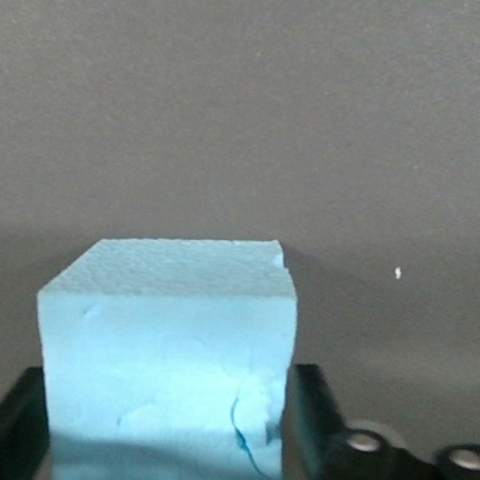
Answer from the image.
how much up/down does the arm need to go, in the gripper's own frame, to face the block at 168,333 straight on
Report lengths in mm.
Move 36 mm up.
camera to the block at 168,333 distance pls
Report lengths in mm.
I'd estimate 125 mm.
